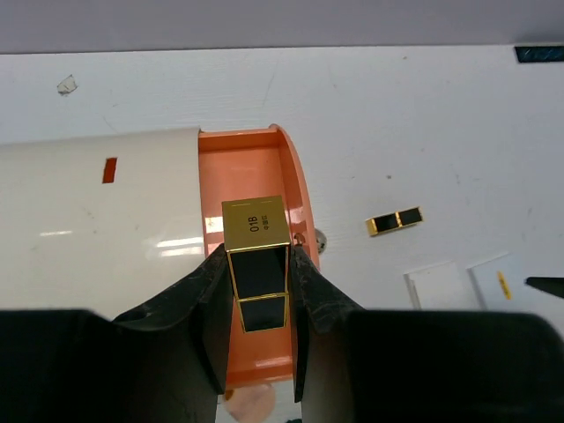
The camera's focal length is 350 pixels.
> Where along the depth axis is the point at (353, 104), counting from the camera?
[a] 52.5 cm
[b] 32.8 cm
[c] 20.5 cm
[a] 52.5 cm
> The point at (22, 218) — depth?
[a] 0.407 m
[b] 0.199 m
[b] 0.199 m
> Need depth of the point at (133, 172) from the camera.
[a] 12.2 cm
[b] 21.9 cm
[b] 21.9 cm
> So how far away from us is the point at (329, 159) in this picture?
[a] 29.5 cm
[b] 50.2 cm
[b] 50.2 cm
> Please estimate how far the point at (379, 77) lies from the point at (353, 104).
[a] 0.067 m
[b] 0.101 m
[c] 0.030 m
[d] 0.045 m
[a] 0.067 m
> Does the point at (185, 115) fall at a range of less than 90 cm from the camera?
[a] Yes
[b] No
[a] Yes
